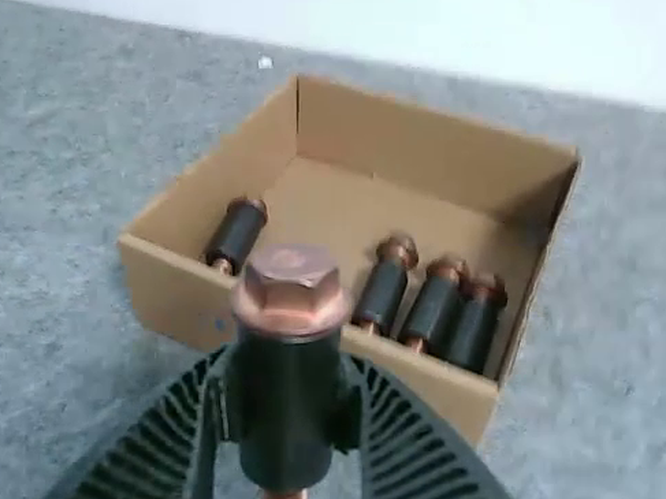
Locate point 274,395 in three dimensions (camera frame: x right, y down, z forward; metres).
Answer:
(-0.010, 0.025, 0.105)

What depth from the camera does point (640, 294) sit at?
0.981ft

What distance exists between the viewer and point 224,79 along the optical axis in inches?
17.11

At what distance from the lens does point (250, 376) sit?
106 mm

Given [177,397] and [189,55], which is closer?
[177,397]

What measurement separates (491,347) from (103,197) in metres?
0.218

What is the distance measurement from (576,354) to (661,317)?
2.00 inches

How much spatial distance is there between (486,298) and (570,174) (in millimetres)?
78

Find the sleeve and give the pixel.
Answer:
(283, 394)

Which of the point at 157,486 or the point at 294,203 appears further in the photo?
the point at 294,203

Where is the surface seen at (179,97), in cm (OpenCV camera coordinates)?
(-10.3, -10.3, 41.5)

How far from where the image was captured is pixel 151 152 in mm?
368

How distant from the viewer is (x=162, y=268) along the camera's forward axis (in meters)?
0.237

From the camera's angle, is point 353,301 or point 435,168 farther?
point 435,168

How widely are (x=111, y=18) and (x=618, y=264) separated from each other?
1.373 ft

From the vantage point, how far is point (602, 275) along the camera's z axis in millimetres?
308

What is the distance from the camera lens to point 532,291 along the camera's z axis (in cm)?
23.2

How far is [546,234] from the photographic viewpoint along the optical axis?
12.64 inches
